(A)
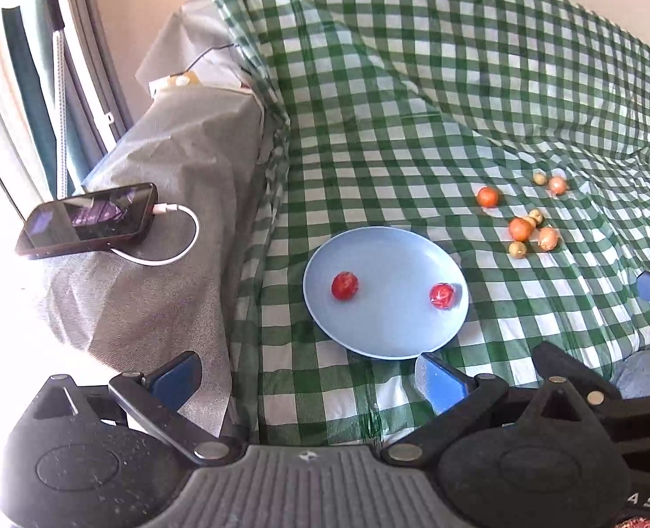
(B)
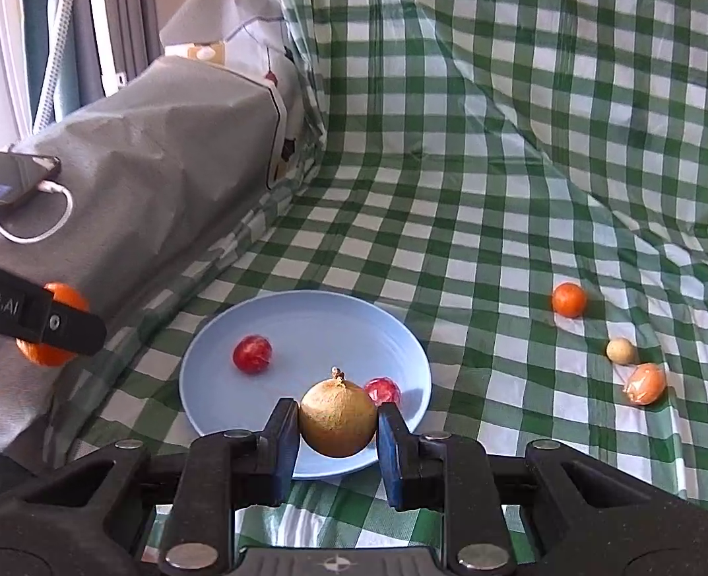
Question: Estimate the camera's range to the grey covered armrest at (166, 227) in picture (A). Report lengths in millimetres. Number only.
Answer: 266

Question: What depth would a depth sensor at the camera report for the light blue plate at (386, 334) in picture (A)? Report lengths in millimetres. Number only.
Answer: 353

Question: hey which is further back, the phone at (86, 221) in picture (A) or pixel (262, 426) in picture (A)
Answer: pixel (262, 426) in picture (A)

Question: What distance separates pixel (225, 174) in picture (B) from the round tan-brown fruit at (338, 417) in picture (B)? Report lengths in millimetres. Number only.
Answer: 477

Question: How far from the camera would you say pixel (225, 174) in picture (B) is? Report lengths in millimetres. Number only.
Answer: 544

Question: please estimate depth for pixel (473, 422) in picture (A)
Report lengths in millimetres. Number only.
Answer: 70

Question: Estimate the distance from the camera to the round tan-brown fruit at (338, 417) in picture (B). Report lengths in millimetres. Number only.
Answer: 118

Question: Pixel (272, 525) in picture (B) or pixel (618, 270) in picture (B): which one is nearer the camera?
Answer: pixel (272, 525) in picture (B)

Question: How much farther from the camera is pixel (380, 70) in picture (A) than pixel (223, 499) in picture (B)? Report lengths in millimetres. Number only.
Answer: 518

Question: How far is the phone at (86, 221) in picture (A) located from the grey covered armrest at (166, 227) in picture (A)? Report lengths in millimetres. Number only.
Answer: 81

